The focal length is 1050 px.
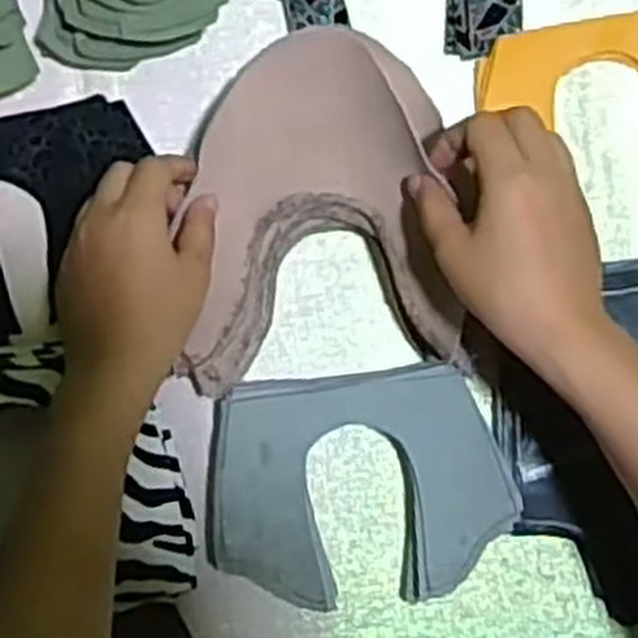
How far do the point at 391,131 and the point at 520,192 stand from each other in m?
0.097

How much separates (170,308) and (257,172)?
4.10 inches

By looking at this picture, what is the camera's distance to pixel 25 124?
0.573 meters

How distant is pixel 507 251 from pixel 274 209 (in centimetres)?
13.9

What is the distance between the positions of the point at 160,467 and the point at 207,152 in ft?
0.535

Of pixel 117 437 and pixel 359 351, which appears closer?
pixel 117 437

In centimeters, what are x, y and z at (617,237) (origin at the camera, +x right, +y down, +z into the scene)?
(16.4, -4.5, 57.5)

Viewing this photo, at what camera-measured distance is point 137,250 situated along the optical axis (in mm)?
473

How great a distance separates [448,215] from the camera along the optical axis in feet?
1.589

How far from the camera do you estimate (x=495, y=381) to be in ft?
1.841

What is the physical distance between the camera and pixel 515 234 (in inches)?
18.07

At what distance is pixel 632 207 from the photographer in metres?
0.573

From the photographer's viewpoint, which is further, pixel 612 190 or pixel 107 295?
pixel 612 190

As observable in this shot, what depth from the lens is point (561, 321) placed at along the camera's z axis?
44.9cm

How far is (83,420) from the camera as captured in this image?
1.469 feet

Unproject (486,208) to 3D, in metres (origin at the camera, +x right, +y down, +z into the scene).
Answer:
(0.075, -0.049, 0.466)

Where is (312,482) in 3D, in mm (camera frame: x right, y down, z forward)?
(-4, 89, 571)

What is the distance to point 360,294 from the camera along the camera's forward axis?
1.893 feet

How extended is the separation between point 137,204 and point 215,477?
158 mm

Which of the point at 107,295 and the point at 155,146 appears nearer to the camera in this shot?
the point at 107,295

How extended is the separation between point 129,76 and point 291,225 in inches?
5.18
